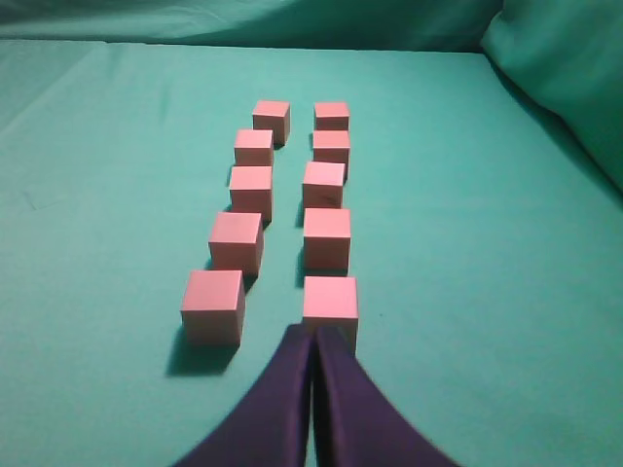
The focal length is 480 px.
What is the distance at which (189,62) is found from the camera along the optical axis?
0.625 meters

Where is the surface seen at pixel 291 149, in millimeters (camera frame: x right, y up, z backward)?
(-21, 64, -456)

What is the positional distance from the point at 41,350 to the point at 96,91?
1.205 ft

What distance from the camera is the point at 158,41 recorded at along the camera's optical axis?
0.699 meters

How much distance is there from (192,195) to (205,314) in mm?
158

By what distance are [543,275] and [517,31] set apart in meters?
0.405

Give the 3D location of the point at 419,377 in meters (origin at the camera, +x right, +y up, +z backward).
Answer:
(0.056, -0.087, -0.257)

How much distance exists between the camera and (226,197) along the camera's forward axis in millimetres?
384

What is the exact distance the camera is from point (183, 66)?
61.5 centimetres

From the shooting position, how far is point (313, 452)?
215mm

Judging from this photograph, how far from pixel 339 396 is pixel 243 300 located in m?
0.209

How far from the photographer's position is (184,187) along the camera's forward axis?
39.6 centimetres

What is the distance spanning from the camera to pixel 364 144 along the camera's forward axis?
1.534ft

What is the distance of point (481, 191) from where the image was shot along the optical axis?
15.97 inches

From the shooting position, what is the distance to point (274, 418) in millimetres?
76

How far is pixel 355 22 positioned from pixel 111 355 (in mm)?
598

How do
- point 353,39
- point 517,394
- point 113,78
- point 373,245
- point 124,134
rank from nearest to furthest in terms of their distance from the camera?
point 517,394
point 373,245
point 124,134
point 113,78
point 353,39

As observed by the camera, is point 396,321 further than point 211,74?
No

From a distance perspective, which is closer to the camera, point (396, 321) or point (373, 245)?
point (396, 321)

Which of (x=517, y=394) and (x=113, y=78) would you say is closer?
(x=517, y=394)

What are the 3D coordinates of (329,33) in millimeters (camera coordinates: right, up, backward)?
(24, 272, -714)

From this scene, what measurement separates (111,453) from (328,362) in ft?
0.585

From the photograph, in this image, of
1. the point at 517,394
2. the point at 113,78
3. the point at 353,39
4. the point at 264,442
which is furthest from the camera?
the point at 353,39
